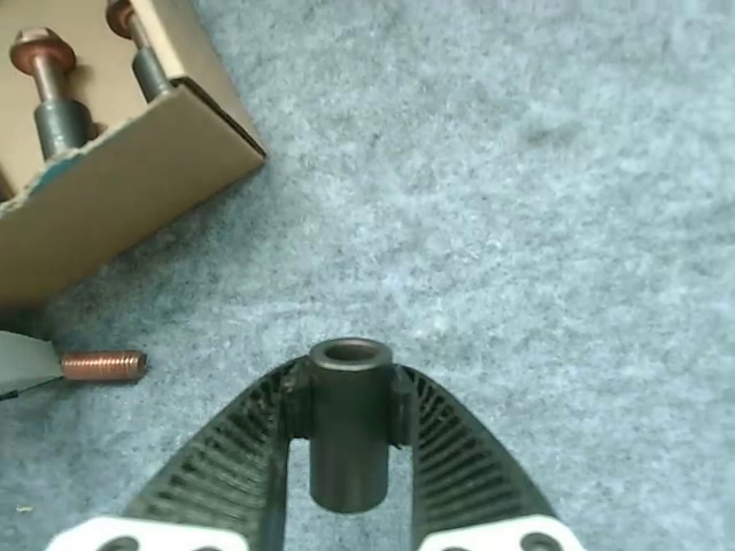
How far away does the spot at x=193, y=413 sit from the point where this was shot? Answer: 16.6 cm.
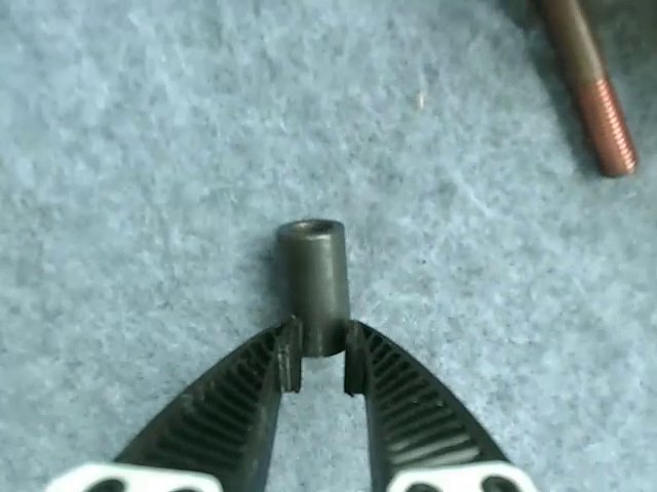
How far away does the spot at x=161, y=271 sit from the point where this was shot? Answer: 13.2 cm.
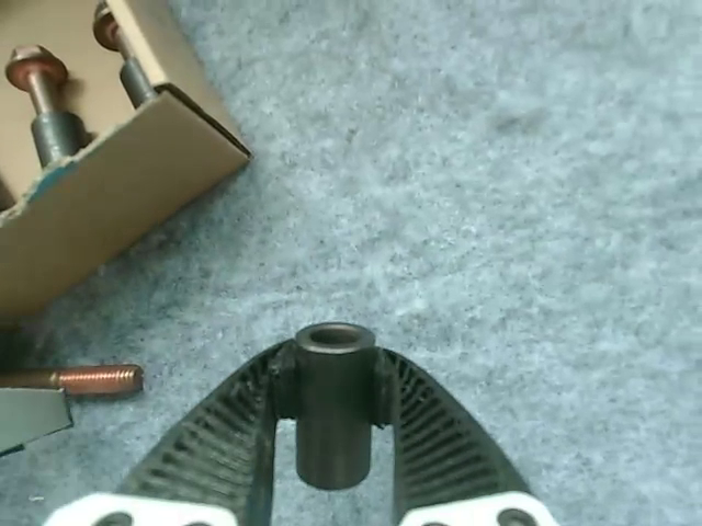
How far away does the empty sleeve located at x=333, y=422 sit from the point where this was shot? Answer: 11.2 cm.
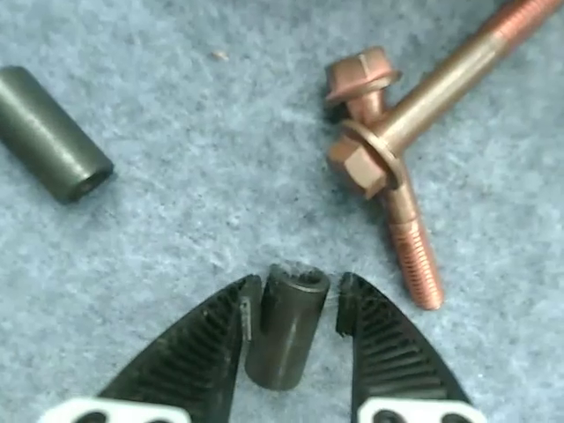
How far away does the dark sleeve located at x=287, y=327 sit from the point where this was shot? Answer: 11.2 cm.
